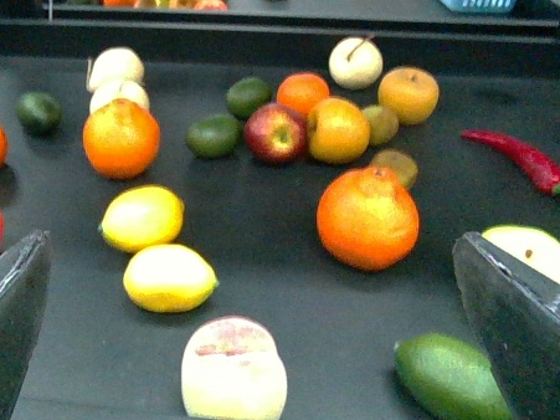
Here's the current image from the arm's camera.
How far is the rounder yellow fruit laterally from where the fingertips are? Left 0.080 m
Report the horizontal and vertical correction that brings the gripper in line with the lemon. Left 0.045 m and down 0.263 m
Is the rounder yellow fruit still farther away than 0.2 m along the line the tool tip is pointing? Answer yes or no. Yes
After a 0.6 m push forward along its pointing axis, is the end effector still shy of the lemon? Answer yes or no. No
